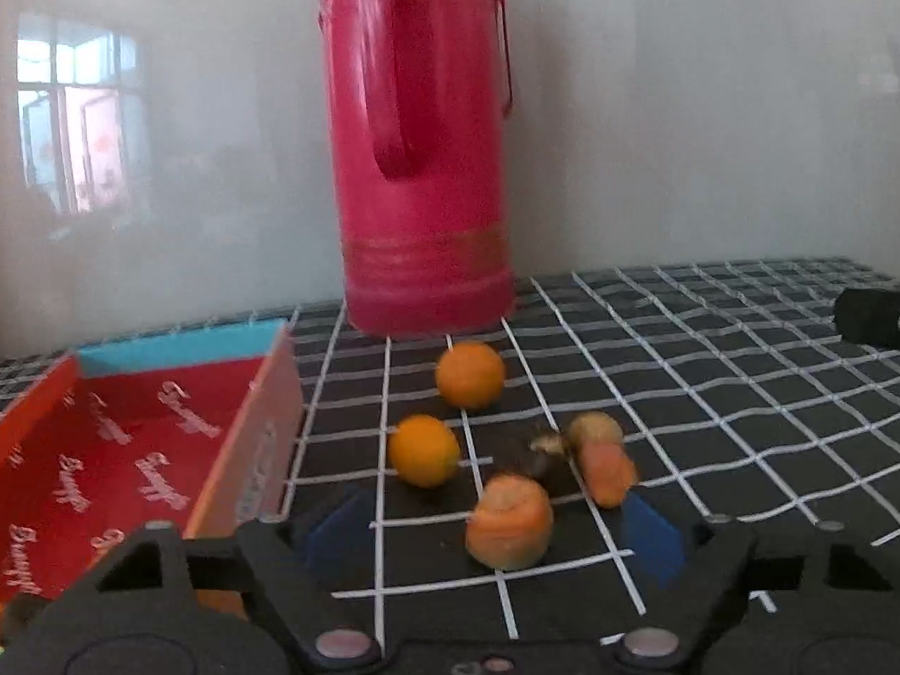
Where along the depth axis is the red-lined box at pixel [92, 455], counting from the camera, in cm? about 25.4 centimeters
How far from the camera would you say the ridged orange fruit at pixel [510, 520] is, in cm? about 18.6 centimeters
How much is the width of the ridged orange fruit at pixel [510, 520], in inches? about 1.2 inches
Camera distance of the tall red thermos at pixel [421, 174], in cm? about 35.5 centimeters
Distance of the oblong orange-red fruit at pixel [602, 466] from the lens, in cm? about 21.8 centimeters
